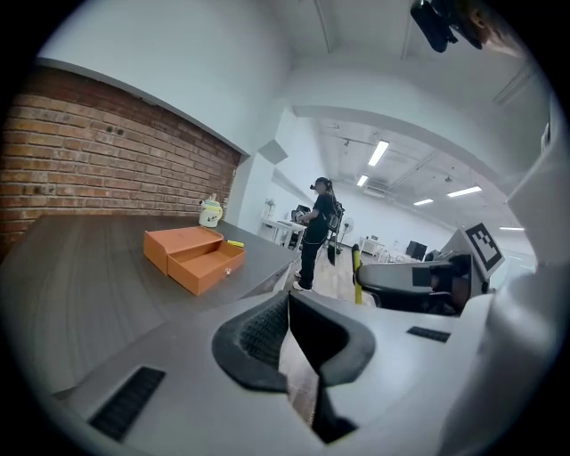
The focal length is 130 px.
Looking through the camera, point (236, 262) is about 43 cm away.
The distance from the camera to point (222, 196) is 127 cm.
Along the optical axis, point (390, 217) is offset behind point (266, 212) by 273 cm.
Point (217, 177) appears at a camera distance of 114 cm.
